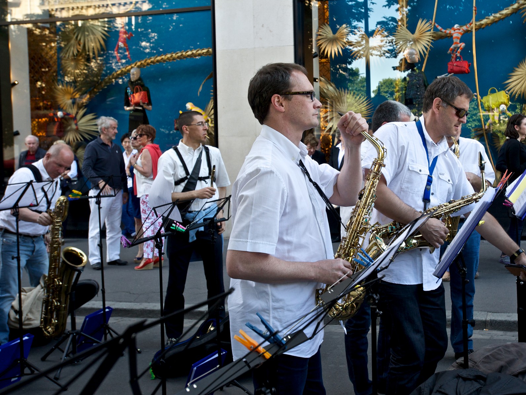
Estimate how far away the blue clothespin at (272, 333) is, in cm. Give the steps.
Edges: (256, 313), (284, 343)
Physical size ≈ 14.6 cm
Apparent size = √((284 - 256)² + (343 - 313)²) = 41 px
Focal length ≈ 560 px
Depth = focal length · physical size / apparent size = 560 · 14.6 / 41 = 199.4 cm
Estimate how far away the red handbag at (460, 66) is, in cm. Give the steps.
Edges: (447, 66), (469, 66)
Physical size ≈ 36.4 cm
Apparent size = 469 - 447 = 22 px
Depth = focal length · physical size / apparent size = 560 · 36.4 / 22 = 926.5 cm
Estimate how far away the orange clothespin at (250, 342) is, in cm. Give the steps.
Edges: (239, 330), (270, 356)
Physical size ≈ 14.0 cm
Apparent size = √((270 - 239)² + (356 - 330)²) = 40 px
Depth = focal length · physical size / apparent size = 560 · 14.0 / 40 = 196.0 cm
